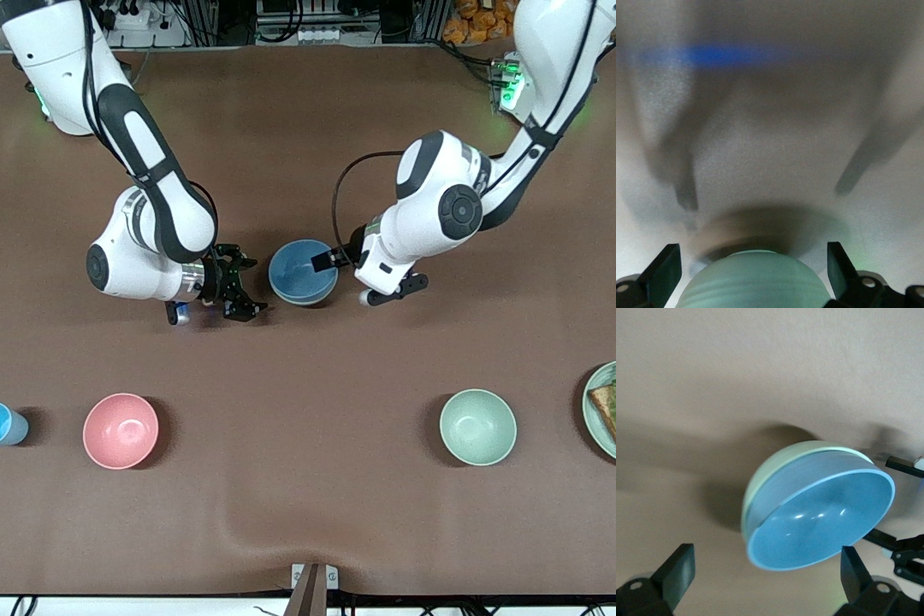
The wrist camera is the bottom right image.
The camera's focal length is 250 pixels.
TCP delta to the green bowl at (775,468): right by 4 mm; up by 56 mm; forward by 34 mm
